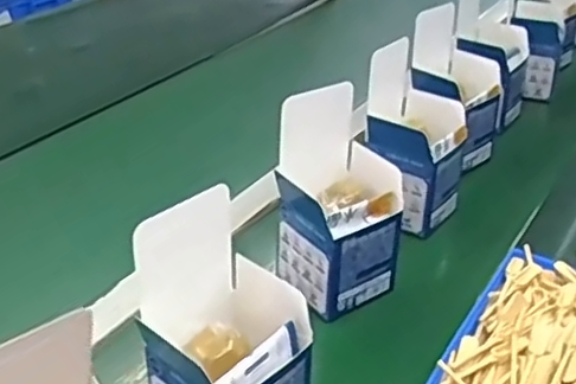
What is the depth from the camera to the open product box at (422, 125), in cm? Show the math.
Edges: (380, 47), (451, 214)
True size parallel to the image plane ≈ 19.2 cm
Size in the image = √((451 - 380)² + (214 - 47)²) = 181 px
Focal length ≈ 760 px
Distance = focal length × true size / size in the image = 760 × 19.2 / 181 = 80.6 cm
